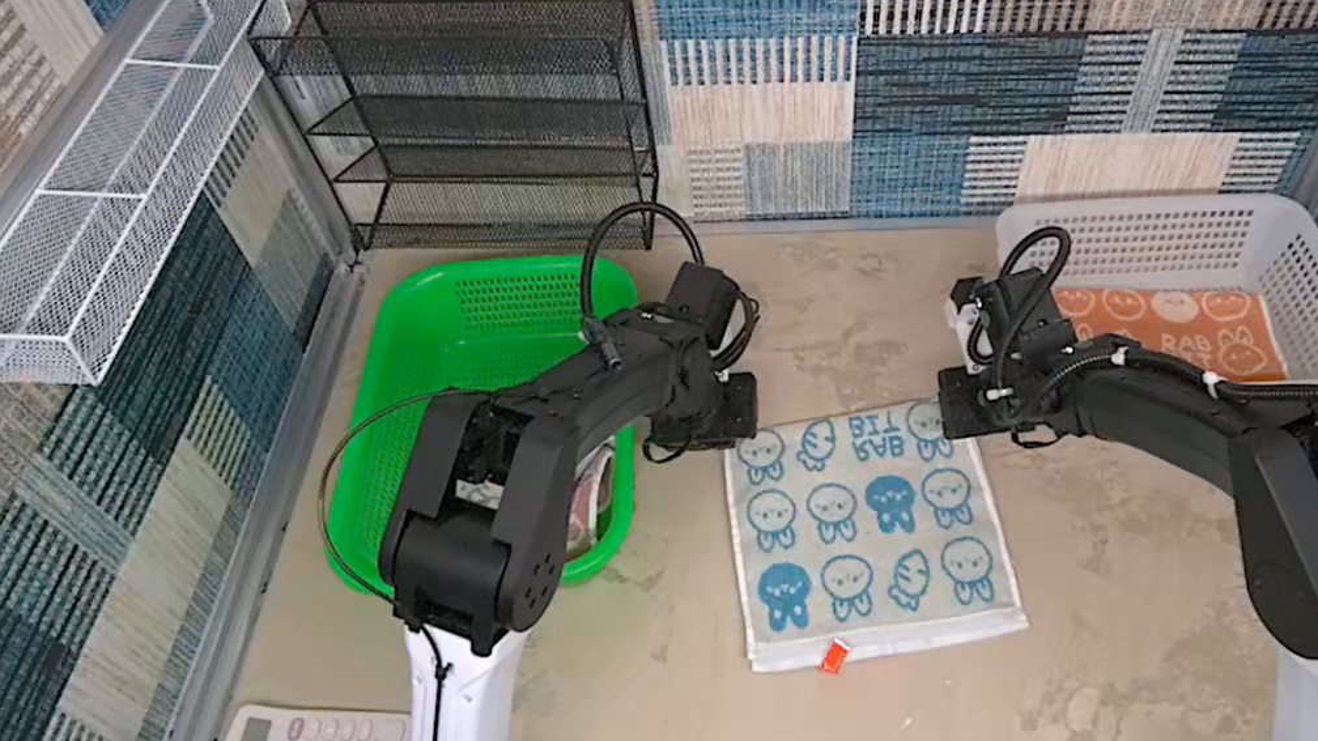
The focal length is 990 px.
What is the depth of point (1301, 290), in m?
1.076
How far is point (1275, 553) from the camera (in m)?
0.544
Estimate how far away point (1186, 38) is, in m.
1.081
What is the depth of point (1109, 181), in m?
1.232
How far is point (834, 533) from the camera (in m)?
0.960
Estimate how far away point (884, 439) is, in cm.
101.9
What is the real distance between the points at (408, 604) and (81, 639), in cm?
42.2
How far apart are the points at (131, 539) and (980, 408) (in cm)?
75.2
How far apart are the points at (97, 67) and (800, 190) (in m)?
0.720
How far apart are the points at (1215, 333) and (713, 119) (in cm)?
61.3
